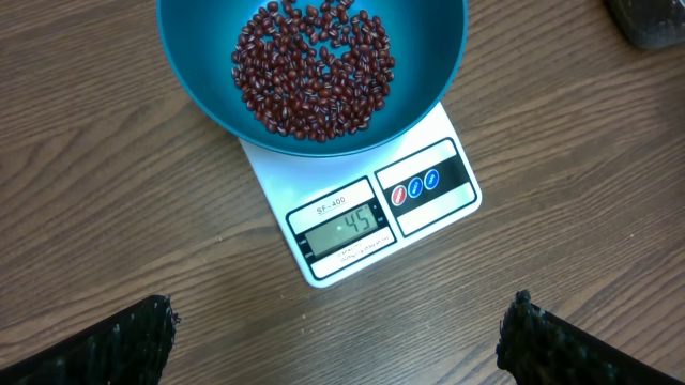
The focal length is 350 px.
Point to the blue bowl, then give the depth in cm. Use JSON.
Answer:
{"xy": [429, 64], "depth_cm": 22.3}

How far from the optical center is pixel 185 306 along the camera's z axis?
26.0 centimetres

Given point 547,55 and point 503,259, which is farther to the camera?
point 547,55

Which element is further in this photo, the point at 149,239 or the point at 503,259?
the point at 503,259

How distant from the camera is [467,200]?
0.892 ft

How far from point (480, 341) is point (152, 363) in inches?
10.16

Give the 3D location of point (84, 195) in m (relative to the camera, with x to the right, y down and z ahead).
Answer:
(-0.198, 0.001, 0.262)

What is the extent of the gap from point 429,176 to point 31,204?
0.988 feet

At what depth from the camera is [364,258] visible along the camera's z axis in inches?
10.25

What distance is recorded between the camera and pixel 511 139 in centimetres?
29.7

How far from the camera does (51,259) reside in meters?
0.256

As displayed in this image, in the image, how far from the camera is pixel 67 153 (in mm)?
264

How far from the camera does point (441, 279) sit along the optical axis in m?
0.279

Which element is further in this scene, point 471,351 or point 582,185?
point 582,185

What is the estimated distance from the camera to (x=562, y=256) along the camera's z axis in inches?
11.43

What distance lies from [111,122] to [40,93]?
0.059 metres

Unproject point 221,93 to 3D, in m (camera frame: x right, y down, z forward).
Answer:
(-0.079, -0.064, 0.222)

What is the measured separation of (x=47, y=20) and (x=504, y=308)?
0.433 metres

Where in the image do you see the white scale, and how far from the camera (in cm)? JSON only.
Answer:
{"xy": [277, 183], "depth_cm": 25.3}
